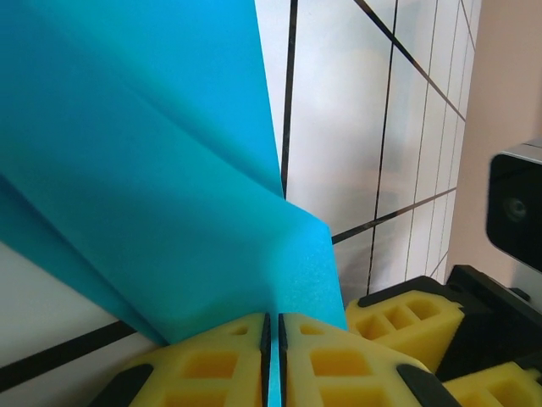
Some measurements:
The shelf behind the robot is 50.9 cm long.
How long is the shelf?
50.9 cm

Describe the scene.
Yellow and black gripper fingers reach in at the bottom of the view, over a smooth blue sheet of material. The sheet lies on a white surface crossed by dark lines. A black and silver device with what looks like a lens is at the right edge.

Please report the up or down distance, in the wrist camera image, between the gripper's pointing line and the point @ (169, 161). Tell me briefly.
You need 5.1 cm up.

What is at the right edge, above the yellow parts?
It is a black and silver device that looks like a camera.

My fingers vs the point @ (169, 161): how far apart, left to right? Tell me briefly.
Something like 2.1 cm left.

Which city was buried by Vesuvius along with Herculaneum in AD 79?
Pompeii was buried by the eruption of Vesuvius in AD 79.

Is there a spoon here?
No, there isn't.

